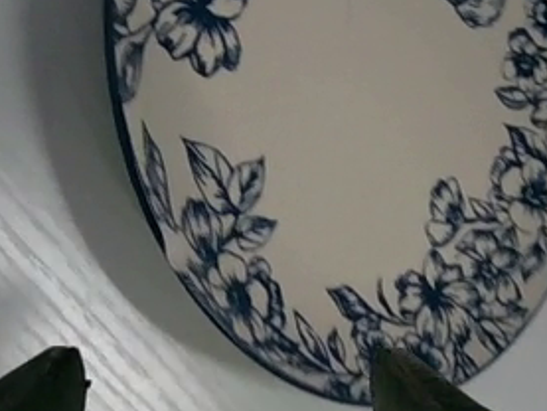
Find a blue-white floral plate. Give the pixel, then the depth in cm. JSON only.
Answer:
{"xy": [378, 70], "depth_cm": 25.7}

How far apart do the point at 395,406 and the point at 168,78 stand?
4.48 inches

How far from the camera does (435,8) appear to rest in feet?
0.897

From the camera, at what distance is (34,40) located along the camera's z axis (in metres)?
0.190

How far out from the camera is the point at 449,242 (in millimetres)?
279

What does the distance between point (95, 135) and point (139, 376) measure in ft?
0.216

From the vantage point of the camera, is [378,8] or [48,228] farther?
[378,8]

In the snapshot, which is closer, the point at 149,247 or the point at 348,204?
the point at 149,247

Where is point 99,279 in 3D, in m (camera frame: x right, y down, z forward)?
(-0.046, 0.020, 0.201)

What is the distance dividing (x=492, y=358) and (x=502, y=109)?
0.095 m

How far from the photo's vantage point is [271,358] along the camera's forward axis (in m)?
0.209

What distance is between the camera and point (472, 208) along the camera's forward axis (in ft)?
0.944

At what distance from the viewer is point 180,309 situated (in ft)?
0.711

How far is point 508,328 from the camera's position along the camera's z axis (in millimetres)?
279

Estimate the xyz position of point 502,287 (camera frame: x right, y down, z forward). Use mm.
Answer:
(85, 31, 286)

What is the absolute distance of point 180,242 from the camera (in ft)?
0.638

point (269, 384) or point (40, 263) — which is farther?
point (269, 384)
